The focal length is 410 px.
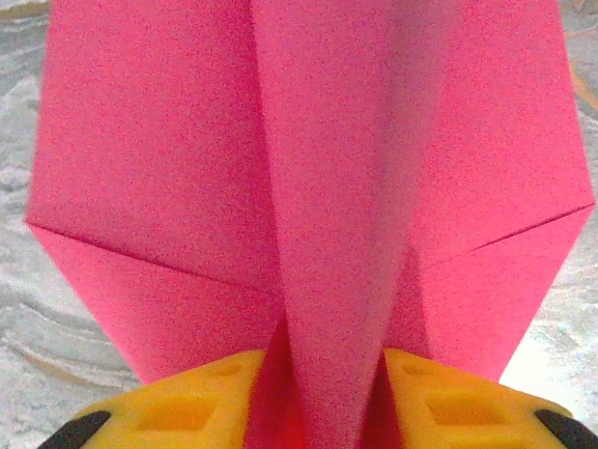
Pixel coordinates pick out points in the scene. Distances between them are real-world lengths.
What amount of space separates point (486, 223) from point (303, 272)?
0.134ft

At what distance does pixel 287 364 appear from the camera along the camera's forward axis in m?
0.081

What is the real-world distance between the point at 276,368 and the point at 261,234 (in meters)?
0.027

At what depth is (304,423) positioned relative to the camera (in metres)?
0.078

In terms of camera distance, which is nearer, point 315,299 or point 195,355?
point 315,299

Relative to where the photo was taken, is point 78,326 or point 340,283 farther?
point 78,326

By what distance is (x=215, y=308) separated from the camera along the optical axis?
0.091 metres

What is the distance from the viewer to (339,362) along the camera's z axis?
73 mm

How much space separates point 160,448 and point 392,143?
6.3 cm

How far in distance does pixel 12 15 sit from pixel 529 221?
11.4 centimetres

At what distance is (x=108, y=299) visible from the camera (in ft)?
0.299

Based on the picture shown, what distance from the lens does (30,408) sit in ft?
0.322

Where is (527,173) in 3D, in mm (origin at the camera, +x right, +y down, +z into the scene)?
(47, -11, 82)

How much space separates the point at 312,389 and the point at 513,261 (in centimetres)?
5.0

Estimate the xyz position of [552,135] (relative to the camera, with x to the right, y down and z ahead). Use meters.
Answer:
(0.052, -0.018, 0.081)

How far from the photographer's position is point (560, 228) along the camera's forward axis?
85 millimetres

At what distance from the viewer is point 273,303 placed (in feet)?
0.293

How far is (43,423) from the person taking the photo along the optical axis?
99 millimetres

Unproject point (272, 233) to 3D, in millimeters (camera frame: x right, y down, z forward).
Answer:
(-6, 2, 87)

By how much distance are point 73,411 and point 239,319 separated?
47mm

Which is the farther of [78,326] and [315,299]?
[78,326]
